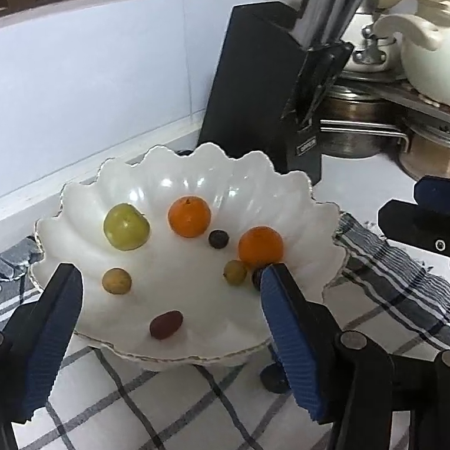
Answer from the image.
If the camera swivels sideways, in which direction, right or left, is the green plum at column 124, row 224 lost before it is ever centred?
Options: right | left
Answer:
right
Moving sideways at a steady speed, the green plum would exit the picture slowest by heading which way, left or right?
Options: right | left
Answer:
right
